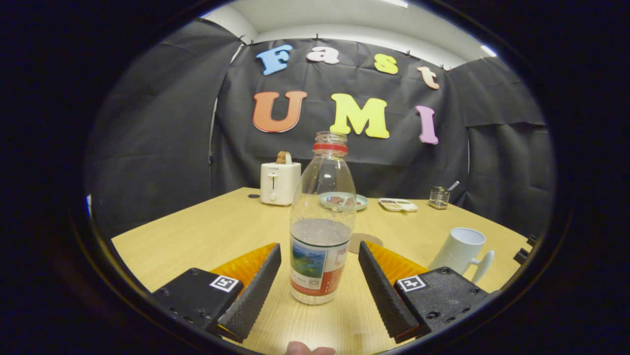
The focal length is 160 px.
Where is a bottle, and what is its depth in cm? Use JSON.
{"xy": [322, 217], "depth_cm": 13.1}
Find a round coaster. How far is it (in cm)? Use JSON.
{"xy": [357, 237], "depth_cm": 35.6}
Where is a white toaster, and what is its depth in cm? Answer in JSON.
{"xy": [278, 174], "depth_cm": 53.1}
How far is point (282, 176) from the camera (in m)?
0.533
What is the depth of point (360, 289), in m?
0.187
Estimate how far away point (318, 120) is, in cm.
80.6
